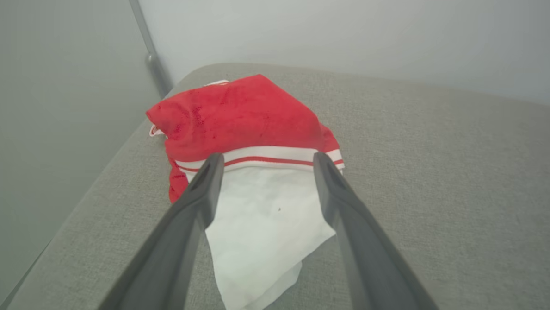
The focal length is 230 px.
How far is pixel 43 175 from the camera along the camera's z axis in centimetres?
41.1

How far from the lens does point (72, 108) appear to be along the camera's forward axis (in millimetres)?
442

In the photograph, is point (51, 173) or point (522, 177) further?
point (51, 173)

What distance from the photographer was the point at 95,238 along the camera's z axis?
0.724 feet

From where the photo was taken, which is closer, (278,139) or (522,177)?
(278,139)

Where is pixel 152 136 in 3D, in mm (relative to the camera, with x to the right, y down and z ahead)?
(-165, -24, 303)

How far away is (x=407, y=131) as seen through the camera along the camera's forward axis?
29.0cm

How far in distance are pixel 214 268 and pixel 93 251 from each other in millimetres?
124

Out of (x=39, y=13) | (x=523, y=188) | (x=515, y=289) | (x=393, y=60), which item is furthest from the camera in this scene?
(x=393, y=60)

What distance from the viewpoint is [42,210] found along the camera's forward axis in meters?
0.42

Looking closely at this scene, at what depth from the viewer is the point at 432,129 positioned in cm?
29.1

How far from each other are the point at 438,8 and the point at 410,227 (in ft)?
1.58

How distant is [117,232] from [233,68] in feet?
1.08

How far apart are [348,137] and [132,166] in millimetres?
267

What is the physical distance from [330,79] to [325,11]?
8.58 inches

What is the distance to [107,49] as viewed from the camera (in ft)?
1.62

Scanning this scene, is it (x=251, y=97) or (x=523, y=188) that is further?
(x=523, y=188)

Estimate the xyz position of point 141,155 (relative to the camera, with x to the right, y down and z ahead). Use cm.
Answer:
(-16.7, 0.1, 28.3)

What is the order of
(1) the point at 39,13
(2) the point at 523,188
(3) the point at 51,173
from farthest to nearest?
(3) the point at 51,173
(1) the point at 39,13
(2) the point at 523,188

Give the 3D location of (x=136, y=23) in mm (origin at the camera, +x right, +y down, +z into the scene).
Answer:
(-358, -339, 556)

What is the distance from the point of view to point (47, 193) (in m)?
0.42

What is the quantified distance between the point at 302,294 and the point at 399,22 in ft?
1.81

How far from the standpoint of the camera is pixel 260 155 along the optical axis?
18.6cm
